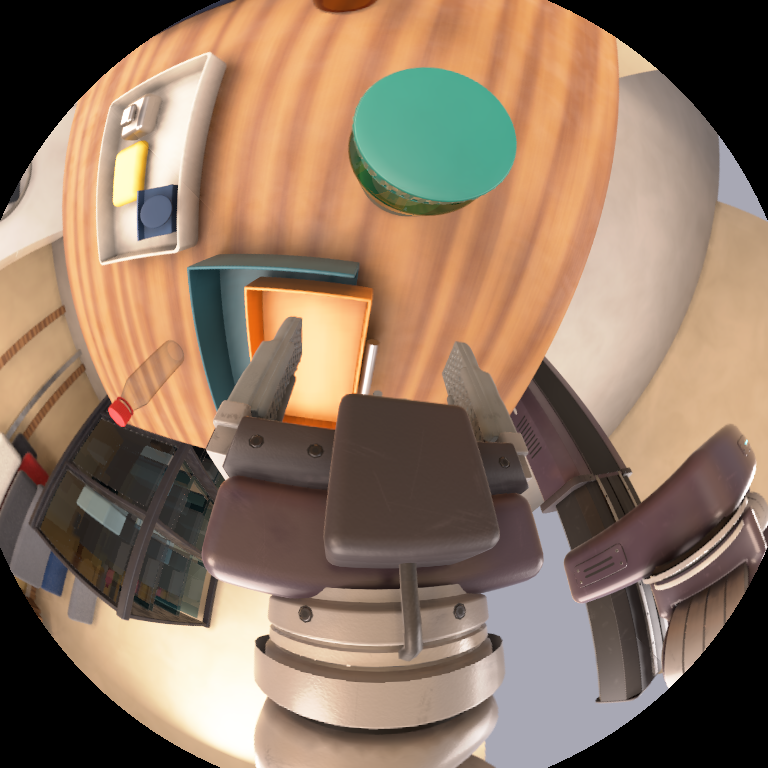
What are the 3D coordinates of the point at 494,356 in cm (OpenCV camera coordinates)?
(13.2, -3.3, 28.0)

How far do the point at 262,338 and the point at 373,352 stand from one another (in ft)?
0.391

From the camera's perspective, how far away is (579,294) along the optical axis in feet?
3.211

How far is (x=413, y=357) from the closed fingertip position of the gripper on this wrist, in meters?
0.129

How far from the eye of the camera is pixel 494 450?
0.259ft

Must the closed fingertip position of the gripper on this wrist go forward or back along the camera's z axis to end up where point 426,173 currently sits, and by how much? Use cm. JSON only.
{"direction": "back", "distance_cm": 8.4}

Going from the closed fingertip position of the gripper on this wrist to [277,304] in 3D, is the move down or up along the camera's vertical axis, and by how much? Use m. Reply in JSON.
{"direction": "up", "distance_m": 0.053}

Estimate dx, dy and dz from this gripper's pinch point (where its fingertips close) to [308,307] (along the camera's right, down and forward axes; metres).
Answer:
(-0.067, -0.049, 0.067)

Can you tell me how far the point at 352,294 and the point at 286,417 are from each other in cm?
19.1

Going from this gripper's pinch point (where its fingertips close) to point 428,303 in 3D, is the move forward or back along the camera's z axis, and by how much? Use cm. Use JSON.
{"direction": "forward", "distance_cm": 8.4}

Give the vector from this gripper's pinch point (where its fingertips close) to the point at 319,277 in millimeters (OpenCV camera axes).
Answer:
(-57, -77, 62)

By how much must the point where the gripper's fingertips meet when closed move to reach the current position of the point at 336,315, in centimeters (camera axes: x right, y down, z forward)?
(-4.1, -4.2, 7.4)

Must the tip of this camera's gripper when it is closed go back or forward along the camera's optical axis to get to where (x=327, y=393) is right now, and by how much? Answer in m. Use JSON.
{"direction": "forward", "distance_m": 0.132}

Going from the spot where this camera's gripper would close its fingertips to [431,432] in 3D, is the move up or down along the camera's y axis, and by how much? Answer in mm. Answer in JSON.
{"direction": "down", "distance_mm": 34}

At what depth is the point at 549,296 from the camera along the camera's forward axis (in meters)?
0.230

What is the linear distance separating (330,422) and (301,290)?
18.2 centimetres

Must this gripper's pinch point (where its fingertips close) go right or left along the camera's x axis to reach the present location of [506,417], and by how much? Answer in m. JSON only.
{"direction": "right", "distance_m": 0.061}

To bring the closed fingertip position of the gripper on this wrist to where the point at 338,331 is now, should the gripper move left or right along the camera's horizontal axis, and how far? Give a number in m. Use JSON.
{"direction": "left", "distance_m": 0.040}

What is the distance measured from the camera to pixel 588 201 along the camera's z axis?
0.155m

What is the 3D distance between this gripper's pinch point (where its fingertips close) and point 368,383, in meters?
0.099
